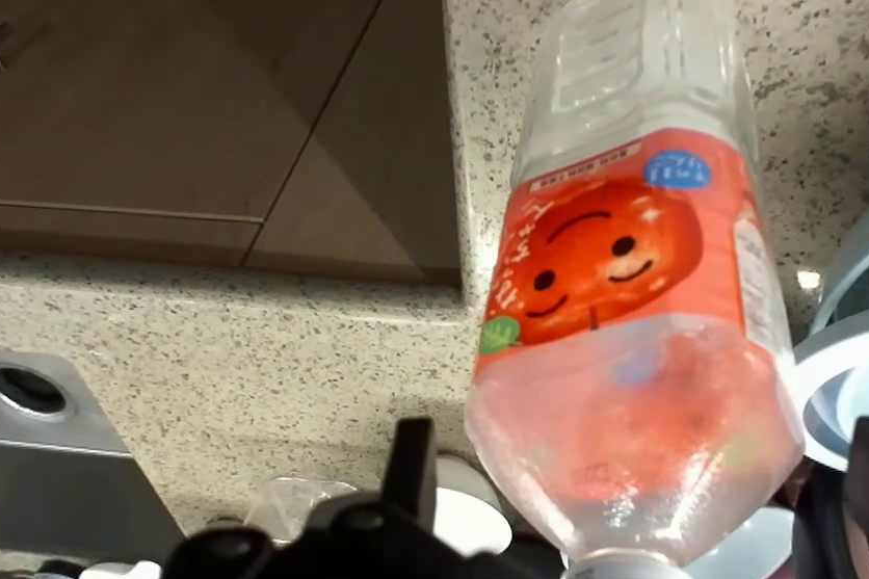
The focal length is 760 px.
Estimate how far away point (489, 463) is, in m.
0.21
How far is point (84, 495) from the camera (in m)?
1.00
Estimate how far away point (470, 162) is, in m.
0.44
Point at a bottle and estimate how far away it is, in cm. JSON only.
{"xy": [631, 417], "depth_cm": 18.6}
